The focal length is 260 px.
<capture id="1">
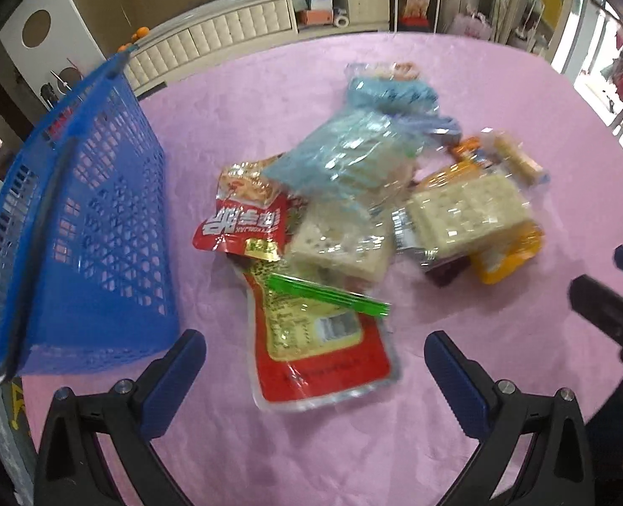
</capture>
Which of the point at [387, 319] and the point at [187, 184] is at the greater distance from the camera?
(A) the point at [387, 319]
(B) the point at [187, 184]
B
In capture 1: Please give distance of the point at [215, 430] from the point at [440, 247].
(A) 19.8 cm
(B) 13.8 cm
B
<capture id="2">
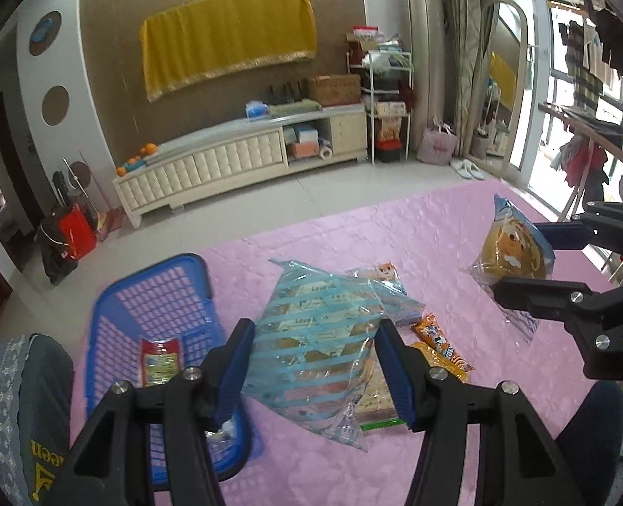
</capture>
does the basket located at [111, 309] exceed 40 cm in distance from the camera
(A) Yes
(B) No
B
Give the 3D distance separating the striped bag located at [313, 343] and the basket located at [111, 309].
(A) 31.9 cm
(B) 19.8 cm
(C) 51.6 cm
A
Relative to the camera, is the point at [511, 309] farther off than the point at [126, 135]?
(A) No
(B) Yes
A
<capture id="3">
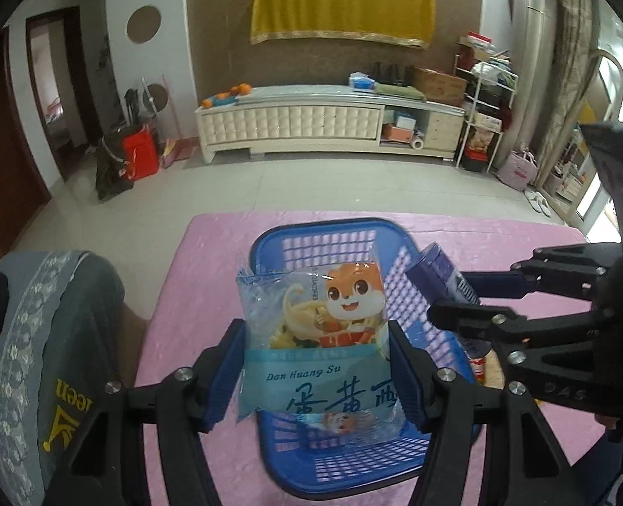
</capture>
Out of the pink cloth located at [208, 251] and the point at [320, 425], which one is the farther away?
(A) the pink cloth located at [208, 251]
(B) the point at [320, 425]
A
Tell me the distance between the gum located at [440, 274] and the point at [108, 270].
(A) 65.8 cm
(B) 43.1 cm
A
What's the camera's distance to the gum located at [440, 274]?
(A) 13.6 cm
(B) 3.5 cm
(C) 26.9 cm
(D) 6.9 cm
A
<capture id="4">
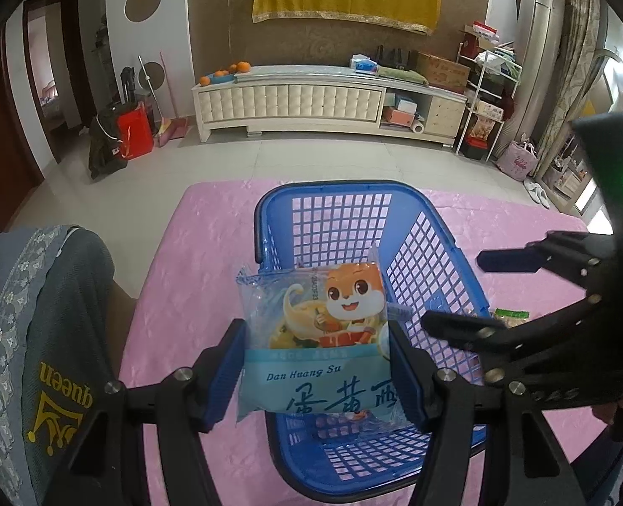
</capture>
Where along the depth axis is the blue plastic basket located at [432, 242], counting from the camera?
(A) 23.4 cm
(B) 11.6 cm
A
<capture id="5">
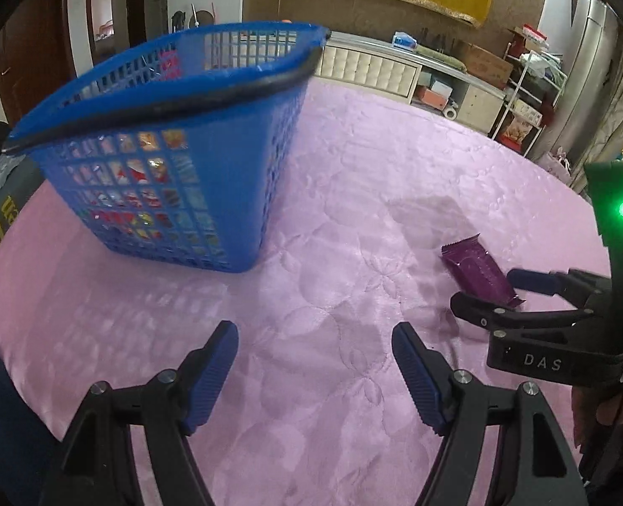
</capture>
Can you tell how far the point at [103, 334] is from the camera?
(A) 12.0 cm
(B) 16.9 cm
A
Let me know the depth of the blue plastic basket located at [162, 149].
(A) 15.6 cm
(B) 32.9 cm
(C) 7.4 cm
C
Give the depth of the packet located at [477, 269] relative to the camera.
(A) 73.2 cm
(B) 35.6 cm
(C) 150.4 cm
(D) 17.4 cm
D
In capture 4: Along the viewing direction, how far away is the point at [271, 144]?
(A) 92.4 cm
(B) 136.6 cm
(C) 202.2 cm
B
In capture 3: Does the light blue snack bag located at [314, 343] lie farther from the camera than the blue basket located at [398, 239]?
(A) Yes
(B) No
B
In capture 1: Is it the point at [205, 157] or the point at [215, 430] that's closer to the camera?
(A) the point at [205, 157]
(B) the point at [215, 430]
B
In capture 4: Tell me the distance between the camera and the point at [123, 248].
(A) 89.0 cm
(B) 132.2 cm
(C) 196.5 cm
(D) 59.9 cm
A
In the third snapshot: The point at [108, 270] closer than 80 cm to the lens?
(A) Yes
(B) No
A
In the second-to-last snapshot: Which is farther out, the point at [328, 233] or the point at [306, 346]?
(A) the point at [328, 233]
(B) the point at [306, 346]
A
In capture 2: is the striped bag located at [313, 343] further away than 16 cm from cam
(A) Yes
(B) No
B
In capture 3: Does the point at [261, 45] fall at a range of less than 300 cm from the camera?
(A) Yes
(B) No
A
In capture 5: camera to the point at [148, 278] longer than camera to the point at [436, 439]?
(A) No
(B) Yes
B
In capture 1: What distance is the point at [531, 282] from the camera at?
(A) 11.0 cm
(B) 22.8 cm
A
